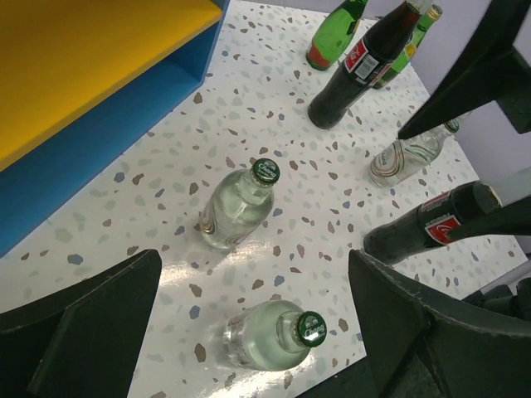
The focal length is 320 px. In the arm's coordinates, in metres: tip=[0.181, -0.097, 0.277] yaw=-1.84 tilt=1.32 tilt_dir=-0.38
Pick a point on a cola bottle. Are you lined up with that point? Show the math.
Cola bottle: at (375, 53)
Where the gripper would land if lowered straight down: (172, 319)
Gap right in the picture ≈ 0.217 m
Gap up in the picture ≈ 0.352 m
Picture right, in the arm's axes = (cos(yaw), sin(yaw)) = (cos(-1.84), sin(-1.84)) = (-0.266, -0.964)
Picture up, in the arm's axes = (-sin(yaw), cos(yaw)) = (0.964, -0.266)
Move = gap right * picture right + gap up * picture up = 0.217 * (-0.266, -0.964) + 0.352 * (0.964, -0.266) = (0.282, -0.303) m
Goal = tip + move = (0.181, -0.097) + (0.282, -0.303) = (0.463, -0.400) m
Distance to move = sqrt(0.282^2 + (-0.303)^2) = 0.414 m
Lined up (within 0.02 m)? 0.414 >= 0.02, so no
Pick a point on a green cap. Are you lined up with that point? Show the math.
Green cap: at (310, 323)
Where the gripper would land if lowered straight down: (172, 319)
Gap right in the picture ≈ 0.087 m
Gap up in the picture ≈ -0.017 m
Picture right, in the arm's axes = (cos(yaw), sin(yaw)) = (cos(-1.84), sin(-1.84)) = (-0.266, -0.964)
Picture up, in the arm's axes = (-sin(yaw), cos(yaw)) = (0.964, -0.266)
Move = gap right * picture right + gap up * picture up = 0.087 * (-0.266, -0.964) + (-0.017) * (0.964, -0.266) = (-0.040, -0.079) m
Goal = tip + move = (0.181, -0.097) + (-0.040, -0.079) = (0.141, -0.176) m
Distance to move = sqrt((-0.040)^2 + (-0.079)^2) = 0.089 m
Lined up (within 0.02 m)? 0.089 >= 0.02, so no
